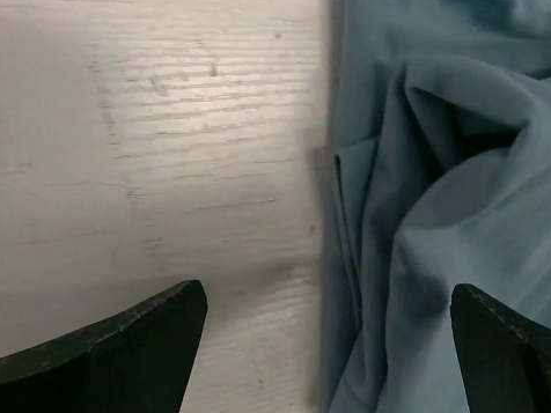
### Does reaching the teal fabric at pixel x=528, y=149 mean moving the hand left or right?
Right, no doubt.

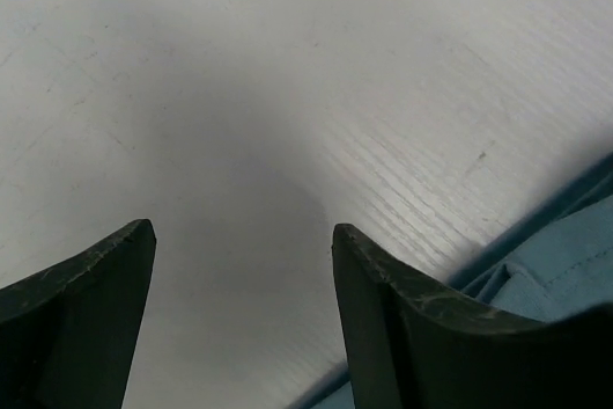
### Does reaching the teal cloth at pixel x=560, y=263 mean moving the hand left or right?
Right, no doubt.

